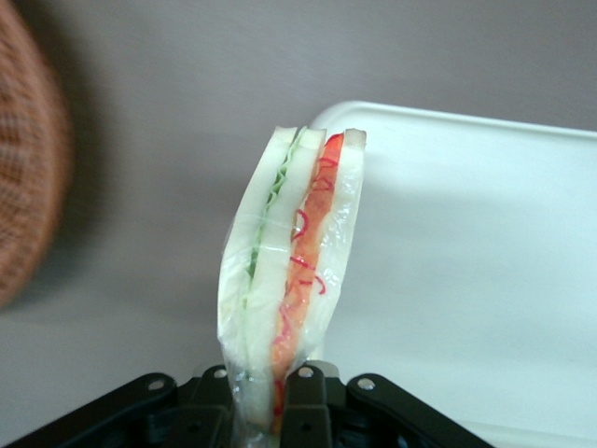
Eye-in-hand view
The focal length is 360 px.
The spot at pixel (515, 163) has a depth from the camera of 10 inches.
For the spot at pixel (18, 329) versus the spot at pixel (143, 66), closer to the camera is the spot at pixel (143, 66).
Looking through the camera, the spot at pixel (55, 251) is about 11 inches away.
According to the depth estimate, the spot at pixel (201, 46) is 10 inches from the camera.
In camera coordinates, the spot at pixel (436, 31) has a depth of 9 inches.
